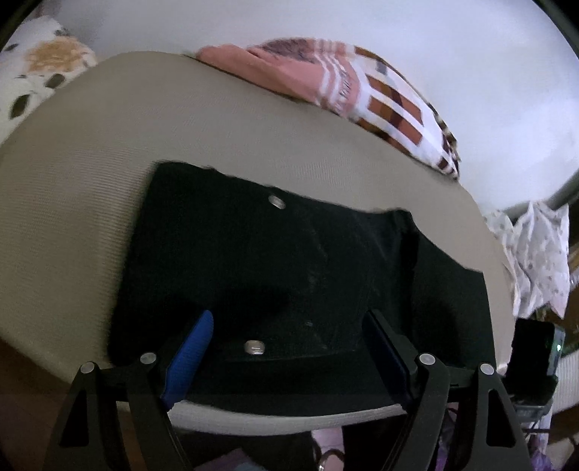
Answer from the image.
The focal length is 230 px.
I'd like the distance from the camera to the beige mattress located at (x=97, y=174). Use mm. Answer in JSON.
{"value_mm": 155}

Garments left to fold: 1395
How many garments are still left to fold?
There are 1395 garments left to fold.

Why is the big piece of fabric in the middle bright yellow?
It's black, not yellow.

Tell me how far into the scene the point at (x=306, y=379) sits, measured from the camera. Use mm. Answer in JSON.
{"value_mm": 131}

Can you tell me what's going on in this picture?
Dark gripper fingers reach toward black fabric spread on a beige padded surface, with a striped cloth at the far edge and patterned white cloths off to the sides.

Please compute the straight-line distance between the point at (x=139, y=72) and the beige mattress located at (x=97, y=174). Use mm. Answer in JSON.
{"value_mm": 272}

How long would a straight line from the point at (x=306, y=379) to the point at (x=447, y=267) be (mm)? Answer in JSON.
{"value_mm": 215}

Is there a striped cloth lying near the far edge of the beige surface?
Yes, there is.

